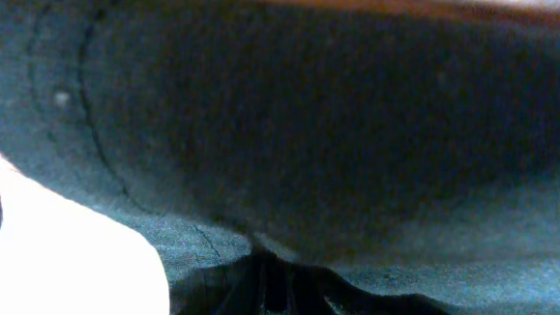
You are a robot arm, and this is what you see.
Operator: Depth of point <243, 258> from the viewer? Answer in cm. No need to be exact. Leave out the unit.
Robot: 10
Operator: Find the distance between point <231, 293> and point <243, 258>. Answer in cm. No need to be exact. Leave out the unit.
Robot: 3
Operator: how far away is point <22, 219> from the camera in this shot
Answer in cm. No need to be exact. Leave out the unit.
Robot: 12
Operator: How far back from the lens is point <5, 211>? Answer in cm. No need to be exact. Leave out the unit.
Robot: 12
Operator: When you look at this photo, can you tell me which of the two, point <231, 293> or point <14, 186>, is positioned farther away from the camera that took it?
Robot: point <14, 186>
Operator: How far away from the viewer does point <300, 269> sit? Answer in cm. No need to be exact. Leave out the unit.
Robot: 8
